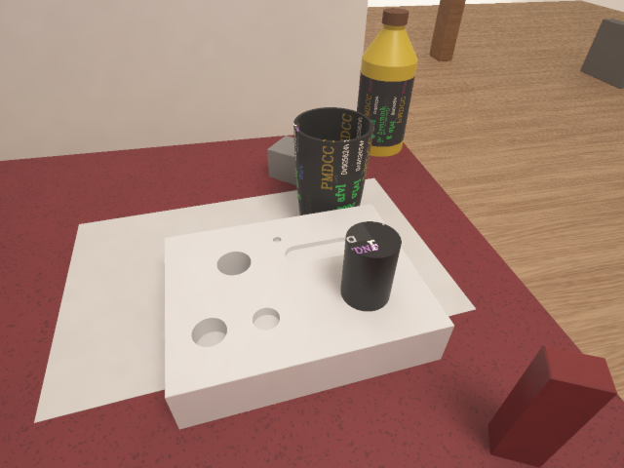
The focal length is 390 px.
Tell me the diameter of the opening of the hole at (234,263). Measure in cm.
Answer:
Roughly 3 centimetres.
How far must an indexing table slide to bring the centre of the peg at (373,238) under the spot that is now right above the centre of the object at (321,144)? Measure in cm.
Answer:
Roughly 15 centimetres.
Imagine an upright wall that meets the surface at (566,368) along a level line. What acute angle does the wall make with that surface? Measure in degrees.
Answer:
Roughly 90°.
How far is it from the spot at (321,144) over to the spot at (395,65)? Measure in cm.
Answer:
Roughly 20 centimetres.
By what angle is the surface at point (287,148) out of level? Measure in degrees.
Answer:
Roughly 1°.
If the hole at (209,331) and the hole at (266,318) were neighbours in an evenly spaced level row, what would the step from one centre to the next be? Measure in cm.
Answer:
Roughly 4 centimetres.
